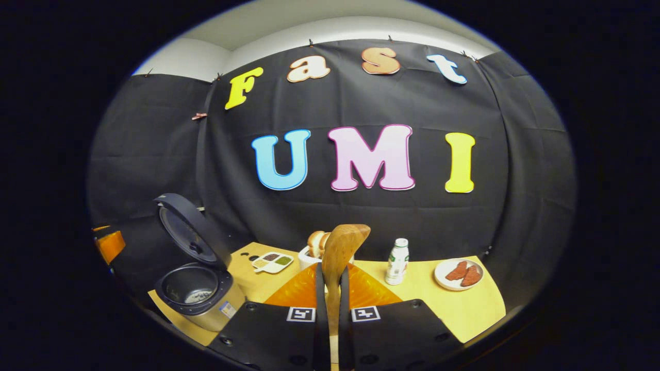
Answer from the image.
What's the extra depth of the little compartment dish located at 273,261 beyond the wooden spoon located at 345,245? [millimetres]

approximately 523 mm

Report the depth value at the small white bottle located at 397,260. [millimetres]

approximately 432 mm

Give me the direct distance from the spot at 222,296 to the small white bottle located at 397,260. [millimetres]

approximately 492 mm

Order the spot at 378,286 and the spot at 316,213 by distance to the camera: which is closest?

the spot at 378,286

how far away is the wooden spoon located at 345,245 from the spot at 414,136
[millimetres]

approximately 678 mm

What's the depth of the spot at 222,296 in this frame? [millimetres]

approximately 228 mm

